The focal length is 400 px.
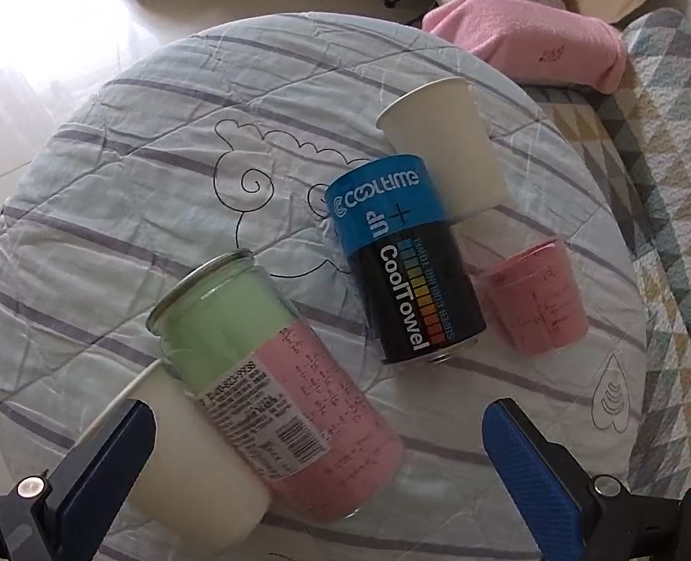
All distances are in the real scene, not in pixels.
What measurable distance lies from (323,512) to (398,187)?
0.547 feet

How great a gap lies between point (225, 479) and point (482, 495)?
7.05 inches

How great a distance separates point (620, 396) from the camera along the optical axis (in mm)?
286

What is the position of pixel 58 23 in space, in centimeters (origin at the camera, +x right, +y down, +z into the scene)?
(-108.5, -102.1, 98.6)

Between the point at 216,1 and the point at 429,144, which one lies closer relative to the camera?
the point at 429,144

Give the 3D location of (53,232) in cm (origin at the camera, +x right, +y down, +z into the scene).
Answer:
(-18.8, -3.3, 20.5)

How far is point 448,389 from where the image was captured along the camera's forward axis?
0.249 meters

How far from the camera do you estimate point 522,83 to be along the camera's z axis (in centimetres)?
82.0

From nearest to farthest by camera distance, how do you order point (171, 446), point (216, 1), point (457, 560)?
point (171, 446) → point (457, 560) → point (216, 1)

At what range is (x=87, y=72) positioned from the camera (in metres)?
0.978

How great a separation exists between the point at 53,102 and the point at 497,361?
1388mm

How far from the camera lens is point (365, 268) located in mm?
214

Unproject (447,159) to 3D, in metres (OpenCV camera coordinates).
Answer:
(0.065, -0.076, 0.235)

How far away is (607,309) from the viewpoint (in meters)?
0.304

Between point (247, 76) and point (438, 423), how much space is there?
0.285 m

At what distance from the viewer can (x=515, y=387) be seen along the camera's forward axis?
0.855ft

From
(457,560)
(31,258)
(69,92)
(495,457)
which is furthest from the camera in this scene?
(69,92)

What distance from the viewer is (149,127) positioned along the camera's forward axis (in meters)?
0.240

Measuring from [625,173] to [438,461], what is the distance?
1105 mm

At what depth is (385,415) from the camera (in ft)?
0.768

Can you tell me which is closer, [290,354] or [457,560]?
[290,354]

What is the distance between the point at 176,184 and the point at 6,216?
0.442 ft

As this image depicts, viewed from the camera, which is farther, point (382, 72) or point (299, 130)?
point (382, 72)
